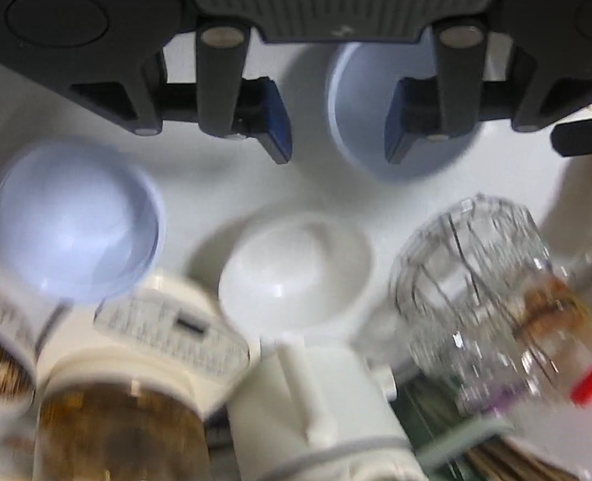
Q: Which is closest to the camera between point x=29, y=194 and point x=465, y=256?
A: point x=29, y=194
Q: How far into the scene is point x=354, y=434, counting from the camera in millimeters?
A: 312
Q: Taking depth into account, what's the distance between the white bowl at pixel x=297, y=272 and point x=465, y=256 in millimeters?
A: 151
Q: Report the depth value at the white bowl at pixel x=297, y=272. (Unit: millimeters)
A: 351
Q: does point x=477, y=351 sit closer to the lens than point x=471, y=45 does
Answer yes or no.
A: No.
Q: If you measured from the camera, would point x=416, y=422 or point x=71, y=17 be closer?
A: point x=71, y=17
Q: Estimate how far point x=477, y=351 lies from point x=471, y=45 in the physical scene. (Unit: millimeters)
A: 326
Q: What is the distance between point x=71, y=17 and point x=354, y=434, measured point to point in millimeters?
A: 338
